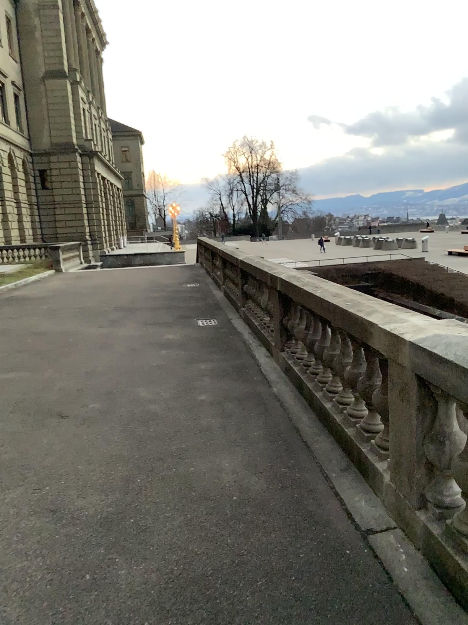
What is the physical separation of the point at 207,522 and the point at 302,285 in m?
2.17

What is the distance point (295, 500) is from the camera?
3.09 metres

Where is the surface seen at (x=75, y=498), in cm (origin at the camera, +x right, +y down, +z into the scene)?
(-97, 118, 319)

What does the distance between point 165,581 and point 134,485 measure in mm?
966

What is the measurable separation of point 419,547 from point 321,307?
185 cm

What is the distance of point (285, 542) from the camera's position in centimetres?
269

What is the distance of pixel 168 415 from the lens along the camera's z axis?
178 inches

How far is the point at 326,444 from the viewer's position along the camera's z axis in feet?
12.5

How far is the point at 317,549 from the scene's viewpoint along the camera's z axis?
2.62 meters

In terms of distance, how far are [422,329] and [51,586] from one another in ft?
7.02

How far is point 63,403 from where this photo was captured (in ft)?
15.9

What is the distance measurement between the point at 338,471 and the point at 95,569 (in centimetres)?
163

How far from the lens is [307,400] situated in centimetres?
468

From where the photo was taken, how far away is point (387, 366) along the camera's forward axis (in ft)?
9.01

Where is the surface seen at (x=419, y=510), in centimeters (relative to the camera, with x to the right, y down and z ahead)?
(92, 101, 256)

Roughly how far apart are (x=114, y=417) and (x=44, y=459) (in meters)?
0.84

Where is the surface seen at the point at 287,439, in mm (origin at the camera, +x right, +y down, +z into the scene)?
(415, 1015, 3943)

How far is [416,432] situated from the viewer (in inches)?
99.3
